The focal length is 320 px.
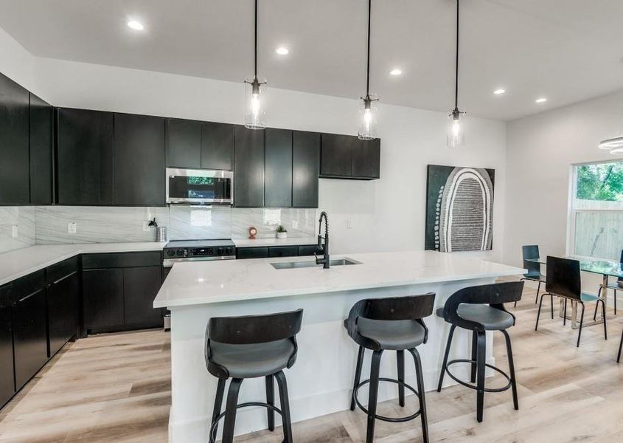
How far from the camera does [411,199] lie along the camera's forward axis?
5.18 m

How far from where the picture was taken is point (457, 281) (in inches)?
96.9

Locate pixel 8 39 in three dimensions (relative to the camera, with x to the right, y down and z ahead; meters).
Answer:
(-2.79, -1.67, 2.98)

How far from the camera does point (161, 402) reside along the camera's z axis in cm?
225

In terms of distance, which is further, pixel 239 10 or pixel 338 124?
pixel 338 124

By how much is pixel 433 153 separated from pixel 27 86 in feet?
17.3

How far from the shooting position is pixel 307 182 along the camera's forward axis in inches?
163

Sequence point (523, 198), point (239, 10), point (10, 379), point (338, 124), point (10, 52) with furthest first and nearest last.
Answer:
1. point (523, 198)
2. point (338, 124)
3. point (10, 52)
4. point (239, 10)
5. point (10, 379)

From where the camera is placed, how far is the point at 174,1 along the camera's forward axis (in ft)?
8.04

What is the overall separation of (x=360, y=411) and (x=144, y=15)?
11.2ft

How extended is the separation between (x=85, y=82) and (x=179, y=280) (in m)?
3.03

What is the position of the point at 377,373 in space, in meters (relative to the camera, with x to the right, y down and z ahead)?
(0.37, 0.86, 1.82)

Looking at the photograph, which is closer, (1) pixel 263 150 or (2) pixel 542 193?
(1) pixel 263 150

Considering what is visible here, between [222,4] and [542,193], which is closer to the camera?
[222,4]

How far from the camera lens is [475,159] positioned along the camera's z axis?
563cm

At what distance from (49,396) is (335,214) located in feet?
11.5

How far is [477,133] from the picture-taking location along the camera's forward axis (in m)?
5.62

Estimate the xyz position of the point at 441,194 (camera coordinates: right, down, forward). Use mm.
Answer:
(2137, -443, 5332)

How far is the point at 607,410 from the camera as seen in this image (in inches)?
86.6

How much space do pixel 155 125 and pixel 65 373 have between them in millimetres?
2440

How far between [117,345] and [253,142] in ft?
8.34

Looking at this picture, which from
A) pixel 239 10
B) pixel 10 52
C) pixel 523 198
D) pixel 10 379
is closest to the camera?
pixel 10 379

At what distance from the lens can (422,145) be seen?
17.0ft
